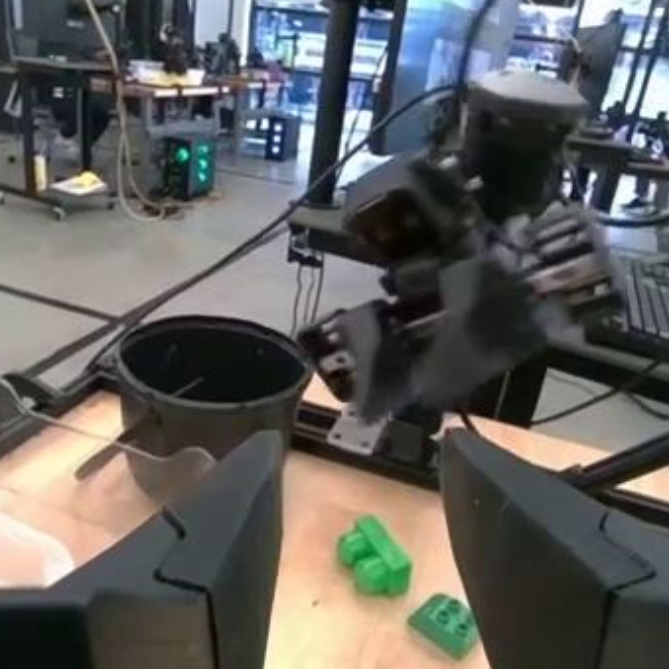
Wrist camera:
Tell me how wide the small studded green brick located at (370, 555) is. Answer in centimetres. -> Around 4.4 cm, I'd say.
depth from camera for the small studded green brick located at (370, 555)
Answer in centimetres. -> Estimated at 53.6 cm.
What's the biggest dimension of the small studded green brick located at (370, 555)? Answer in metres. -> Roughly 0.065 m.
